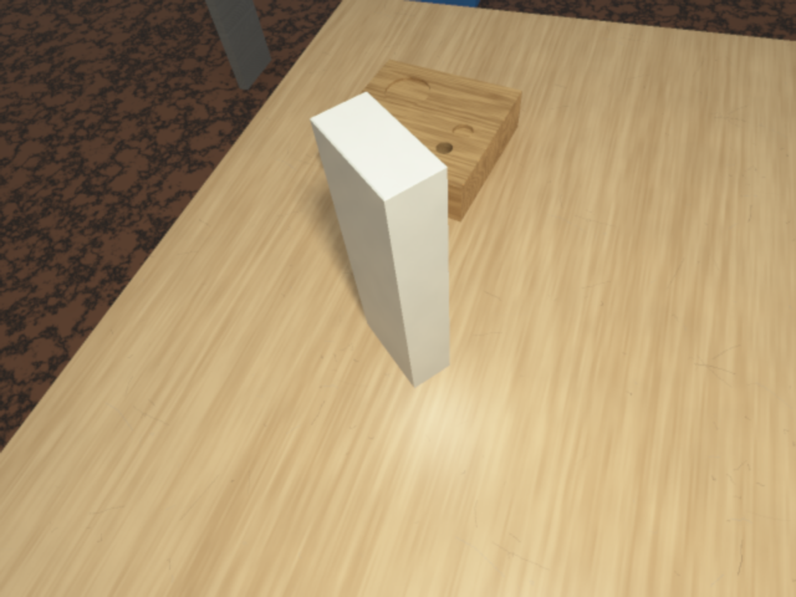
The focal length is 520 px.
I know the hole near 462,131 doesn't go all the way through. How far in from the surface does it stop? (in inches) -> Approximately 0.2 inches.
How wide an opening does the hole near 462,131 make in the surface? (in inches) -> Approximately 0.8 inches.
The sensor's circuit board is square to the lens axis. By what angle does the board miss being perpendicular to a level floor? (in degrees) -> Approximately 57 degrees.
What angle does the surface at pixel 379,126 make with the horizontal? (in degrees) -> Approximately 0 degrees.
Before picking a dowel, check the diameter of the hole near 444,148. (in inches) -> Approximately 0.6 inches.
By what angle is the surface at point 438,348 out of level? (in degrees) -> Approximately 90 degrees.
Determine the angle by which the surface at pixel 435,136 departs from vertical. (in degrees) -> Approximately 89 degrees.
